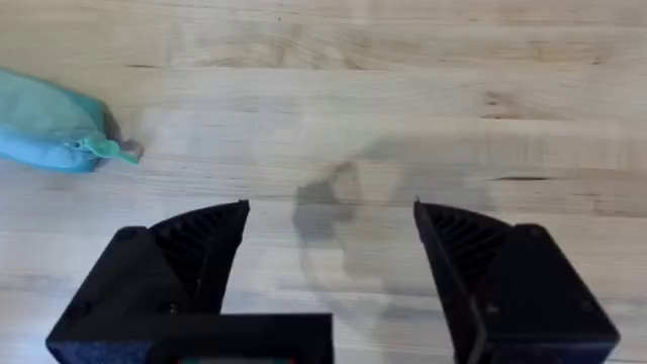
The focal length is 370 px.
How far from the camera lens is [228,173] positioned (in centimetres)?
38.2

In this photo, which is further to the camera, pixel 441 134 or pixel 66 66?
pixel 66 66

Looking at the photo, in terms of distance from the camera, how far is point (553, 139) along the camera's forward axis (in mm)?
359

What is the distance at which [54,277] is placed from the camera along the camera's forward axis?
1.302ft

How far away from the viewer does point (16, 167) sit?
1.311 ft

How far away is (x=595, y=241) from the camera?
0.357 meters

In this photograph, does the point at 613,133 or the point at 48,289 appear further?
the point at 48,289

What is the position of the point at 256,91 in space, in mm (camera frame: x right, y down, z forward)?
(-73, -87, 380)

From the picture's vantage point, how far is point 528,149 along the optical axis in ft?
1.184

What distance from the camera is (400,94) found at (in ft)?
1.212

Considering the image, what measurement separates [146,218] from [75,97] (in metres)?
0.138

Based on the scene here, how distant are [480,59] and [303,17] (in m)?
0.181

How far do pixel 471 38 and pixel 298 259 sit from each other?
279 mm

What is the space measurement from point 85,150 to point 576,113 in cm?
46.5

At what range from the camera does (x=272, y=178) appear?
1.242 ft

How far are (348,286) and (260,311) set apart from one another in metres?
0.094

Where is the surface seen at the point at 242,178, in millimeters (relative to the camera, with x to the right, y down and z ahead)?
(-88, 2, 381)

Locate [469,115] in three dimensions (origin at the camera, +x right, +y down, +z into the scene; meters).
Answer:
(0.140, -0.060, 0.365)

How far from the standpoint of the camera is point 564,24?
0.358 meters

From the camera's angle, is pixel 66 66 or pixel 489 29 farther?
pixel 66 66
